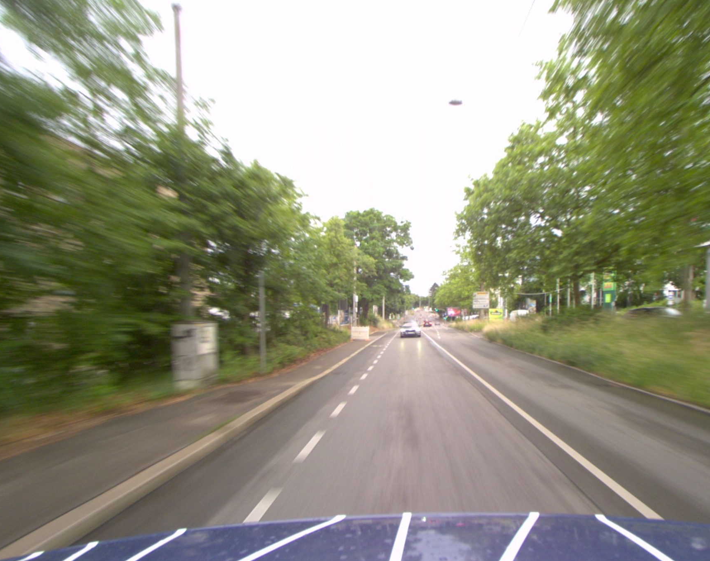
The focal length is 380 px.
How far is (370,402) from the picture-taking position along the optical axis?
306 inches

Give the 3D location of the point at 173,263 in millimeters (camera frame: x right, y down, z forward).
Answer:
(-4532, -356, 10567)

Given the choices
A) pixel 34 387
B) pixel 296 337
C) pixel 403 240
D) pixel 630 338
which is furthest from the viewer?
pixel 403 240

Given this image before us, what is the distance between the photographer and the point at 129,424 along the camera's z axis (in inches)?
244

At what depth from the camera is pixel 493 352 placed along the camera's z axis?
1784 cm

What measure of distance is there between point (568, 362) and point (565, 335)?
12.6 feet

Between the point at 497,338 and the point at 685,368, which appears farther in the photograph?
the point at 497,338

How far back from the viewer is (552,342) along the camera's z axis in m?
14.6

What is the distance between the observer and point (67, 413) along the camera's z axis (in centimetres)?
618

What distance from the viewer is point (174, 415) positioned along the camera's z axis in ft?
22.0

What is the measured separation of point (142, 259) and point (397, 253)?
43548 millimetres

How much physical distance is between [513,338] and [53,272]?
19471mm

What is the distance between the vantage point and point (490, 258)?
84.9 feet

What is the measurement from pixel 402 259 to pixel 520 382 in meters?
41.5

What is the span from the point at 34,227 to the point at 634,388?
11.5 metres

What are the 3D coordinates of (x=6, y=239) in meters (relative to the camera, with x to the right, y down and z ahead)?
(-4.32, -0.46, 5.54)

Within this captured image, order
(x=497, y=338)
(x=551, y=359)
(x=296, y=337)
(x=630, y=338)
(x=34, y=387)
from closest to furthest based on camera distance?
(x=34, y=387), (x=630, y=338), (x=551, y=359), (x=296, y=337), (x=497, y=338)

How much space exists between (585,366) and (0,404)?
12.5m

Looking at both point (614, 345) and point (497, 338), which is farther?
point (497, 338)

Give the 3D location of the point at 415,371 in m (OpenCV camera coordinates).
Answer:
(2.00, 2.92, 11.65)

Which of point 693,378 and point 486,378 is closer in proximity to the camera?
point 693,378

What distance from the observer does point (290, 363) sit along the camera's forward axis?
13.5 meters

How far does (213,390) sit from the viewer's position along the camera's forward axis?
29.0 feet
